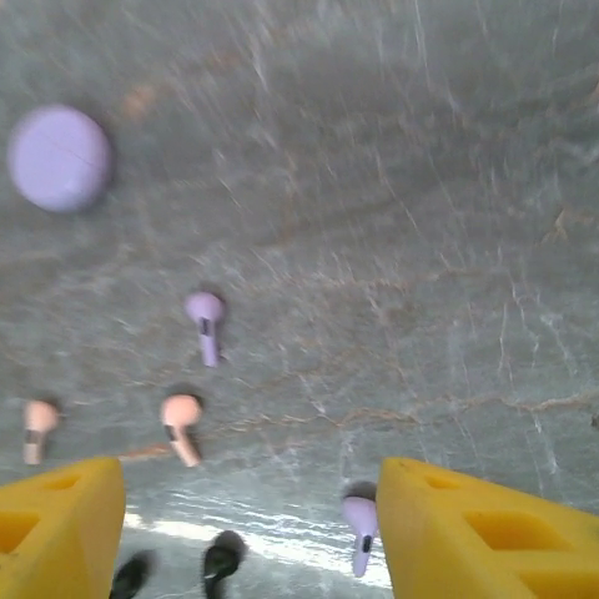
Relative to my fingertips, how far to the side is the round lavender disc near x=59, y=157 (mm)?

Just about 88 millimeters to the left.

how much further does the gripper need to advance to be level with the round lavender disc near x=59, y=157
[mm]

Looks like 161 millimeters.

